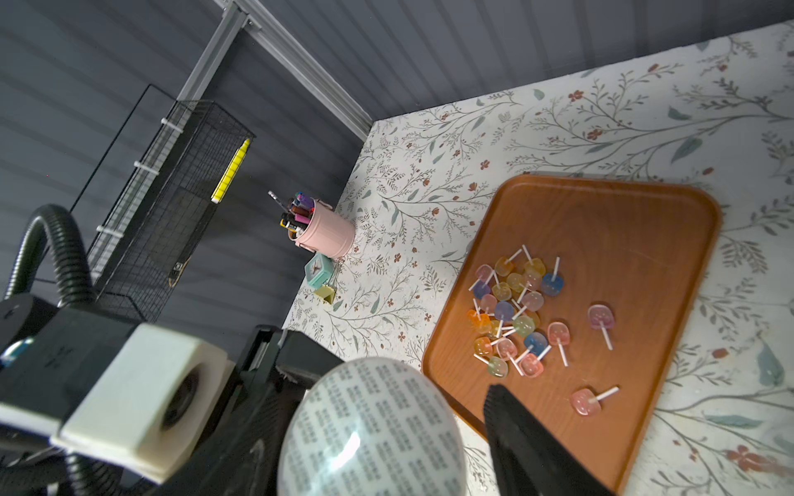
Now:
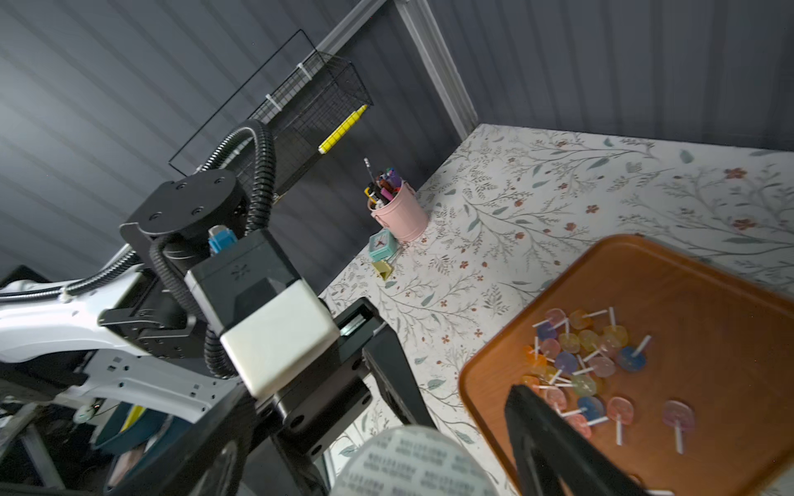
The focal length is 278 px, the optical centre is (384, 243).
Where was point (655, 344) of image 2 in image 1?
[565, 262]
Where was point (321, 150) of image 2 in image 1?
[215, 200]
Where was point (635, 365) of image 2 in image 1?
[557, 288]
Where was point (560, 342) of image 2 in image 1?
[494, 294]
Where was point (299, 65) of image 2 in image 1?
[163, 120]
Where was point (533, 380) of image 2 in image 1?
[484, 340]
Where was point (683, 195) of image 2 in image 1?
[546, 127]
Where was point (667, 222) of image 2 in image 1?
[542, 153]
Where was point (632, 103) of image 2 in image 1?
[485, 63]
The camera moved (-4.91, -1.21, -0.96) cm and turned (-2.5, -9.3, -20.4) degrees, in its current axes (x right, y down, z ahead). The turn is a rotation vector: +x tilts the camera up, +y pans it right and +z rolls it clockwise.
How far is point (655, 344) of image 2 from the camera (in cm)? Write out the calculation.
Same point in image 1: (565, 262)
Lens distortion: small
Without the rotation = (565, 262) rotated by (2.5, 9.3, 20.4) degrees = (616, 330)
Disparity in x = 616 - 655 = -39 px
Pixels from centre = 616 - 384 = 232 px
Depth = (focal length * move right - pixels from centre * move ahead) / disparity = (278 * (-4.91) - 232 * (-0.96)) / (-39) = (-1364.98 - (-222.72)) / (-39) = -1142.26 / (-39) = 29.3 cm
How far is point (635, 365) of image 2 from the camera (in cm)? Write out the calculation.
Same point in image 1: (557, 288)
Lens distortion: small
Without the rotation = (557, 288) rotated by (2.5, 9.3, 20.4) degrees = (595, 352)
Disparity in x = 595 - 635 = -40 px
Pixels from centre = 595 - 384 = 211 px
Depth = (focal length * move right - pixels from centre * move ahead) / disparity = (278 * (-4.91) - 211 * (-0.96)) / (-40) = (-1364.98 - (-202.56)) / (-40) = -1162.42 / (-40) = 29.1 cm
